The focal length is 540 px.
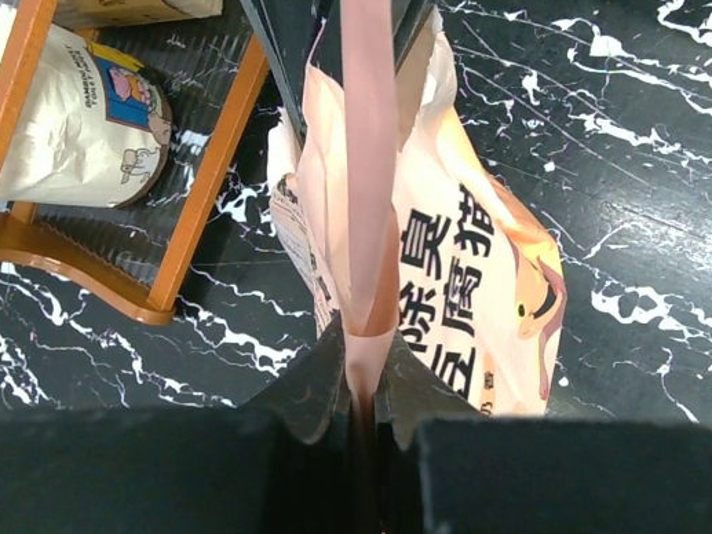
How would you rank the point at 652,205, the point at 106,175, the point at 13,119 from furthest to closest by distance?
1. the point at 106,175
2. the point at 652,205
3. the point at 13,119

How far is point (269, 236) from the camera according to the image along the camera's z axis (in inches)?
16.15

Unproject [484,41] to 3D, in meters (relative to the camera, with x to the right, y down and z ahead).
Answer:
(0.085, -0.150, 0.350)

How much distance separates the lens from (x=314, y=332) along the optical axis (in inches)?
15.70

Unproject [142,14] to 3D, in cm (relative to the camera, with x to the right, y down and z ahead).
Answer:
(-15.9, -18.9, 39.7)

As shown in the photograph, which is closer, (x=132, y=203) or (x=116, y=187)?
(x=116, y=187)

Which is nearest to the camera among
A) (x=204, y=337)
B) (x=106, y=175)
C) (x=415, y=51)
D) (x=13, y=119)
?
(x=415, y=51)

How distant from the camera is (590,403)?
0.332 metres

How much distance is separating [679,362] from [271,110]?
0.325 meters

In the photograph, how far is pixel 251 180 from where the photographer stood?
0.415 m

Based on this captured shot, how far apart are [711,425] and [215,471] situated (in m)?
0.361

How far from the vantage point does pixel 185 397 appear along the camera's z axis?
44.1 cm

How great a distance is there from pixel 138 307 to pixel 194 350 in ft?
0.192

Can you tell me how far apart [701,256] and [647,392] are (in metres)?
0.087

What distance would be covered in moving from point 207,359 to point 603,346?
0.292 metres

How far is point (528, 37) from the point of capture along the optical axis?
1.114 ft

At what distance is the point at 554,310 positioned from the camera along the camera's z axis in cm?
26.2

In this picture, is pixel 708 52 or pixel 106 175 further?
pixel 106 175

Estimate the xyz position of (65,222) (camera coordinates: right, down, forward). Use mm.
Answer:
(-260, -40, 483)

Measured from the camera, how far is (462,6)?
35.4 centimetres

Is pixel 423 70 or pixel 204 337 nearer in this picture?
pixel 423 70

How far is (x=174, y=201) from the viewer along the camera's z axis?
44.0cm

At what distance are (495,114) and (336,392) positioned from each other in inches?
11.96
